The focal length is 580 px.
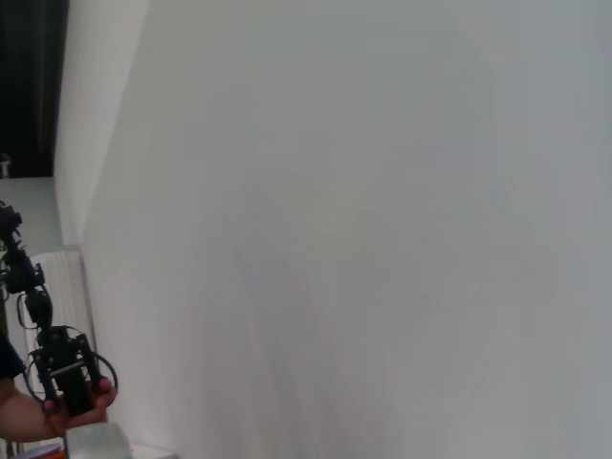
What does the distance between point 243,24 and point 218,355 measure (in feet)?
2.11

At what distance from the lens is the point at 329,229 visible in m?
0.81

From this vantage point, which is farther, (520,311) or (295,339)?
(295,339)

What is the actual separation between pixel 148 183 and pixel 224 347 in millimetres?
545

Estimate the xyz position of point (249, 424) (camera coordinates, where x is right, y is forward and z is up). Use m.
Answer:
(-0.119, 1.094, -0.363)

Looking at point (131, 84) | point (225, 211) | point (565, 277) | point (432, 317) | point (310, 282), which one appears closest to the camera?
point (565, 277)

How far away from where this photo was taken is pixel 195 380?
1318 mm

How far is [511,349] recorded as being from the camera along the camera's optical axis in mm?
562

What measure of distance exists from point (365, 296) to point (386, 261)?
6.8cm

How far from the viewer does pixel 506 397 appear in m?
0.57

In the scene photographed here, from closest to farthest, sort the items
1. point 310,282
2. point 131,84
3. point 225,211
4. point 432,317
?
point 432,317, point 310,282, point 225,211, point 131,84

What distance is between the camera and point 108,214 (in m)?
1.86

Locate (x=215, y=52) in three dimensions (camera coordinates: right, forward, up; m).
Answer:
(-0.178, 1.069, 0.329)

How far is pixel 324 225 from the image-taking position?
0.81 m

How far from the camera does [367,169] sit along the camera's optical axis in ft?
2.37

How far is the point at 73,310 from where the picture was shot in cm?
269.5

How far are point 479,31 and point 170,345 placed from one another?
44.74 inches

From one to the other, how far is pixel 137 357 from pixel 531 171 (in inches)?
57.23

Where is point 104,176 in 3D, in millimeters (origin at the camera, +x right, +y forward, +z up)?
(-671, 1882, 176)

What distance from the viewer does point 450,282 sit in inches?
24.38

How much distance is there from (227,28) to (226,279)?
46.2 cm

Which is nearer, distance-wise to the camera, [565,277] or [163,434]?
[565,277]
